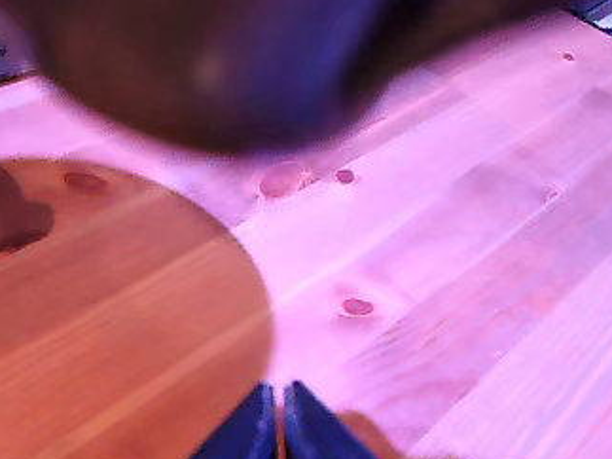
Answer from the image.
At what distance from the camera does the spot at (114, 84) appear (centimeters)? Roughly is fine. Answer in a sentence. The spot at (114, 84) sits about 20 cm away.
What is the depth value of the spot at (406, 203) (centimeters)? Roughly is fine. Tell me briefly. 51 cm, roughly.
What's the depth of the spot at (406, 393) in this frame (centimeters)? Roughly is fine. Answer in a sentence. The camera is 40 cm from the spot at (406, 393).
Camera distance of the spot at (57, 175) (centimeters)? Roughly is fine. Tell me briefly. 45 cm.
Is the spot at (97, 169) more than 21 cm from where the picture was taken? Write 1 for yes and 0 for no. 1
Quick one: depth of the spot at (124, 82) (centimeters)? Roughly is fine. Tell me briefly. Maybe 20 cm.
Tell me the distance between the camera and the spot at (522, 200). [centimeters] Roughly is fine. Tell me briefly. 54 cm.
